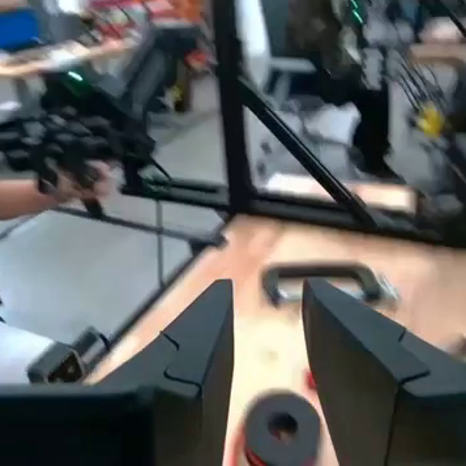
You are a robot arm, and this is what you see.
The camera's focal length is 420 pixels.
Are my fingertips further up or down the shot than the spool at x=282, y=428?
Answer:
up
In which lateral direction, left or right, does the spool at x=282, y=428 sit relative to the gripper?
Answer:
right
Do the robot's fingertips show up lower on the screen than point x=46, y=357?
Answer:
no
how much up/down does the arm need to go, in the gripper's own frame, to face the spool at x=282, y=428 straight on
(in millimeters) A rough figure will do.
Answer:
down by 235 mm
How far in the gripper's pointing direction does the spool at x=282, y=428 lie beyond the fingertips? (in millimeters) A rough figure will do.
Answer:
184 mm
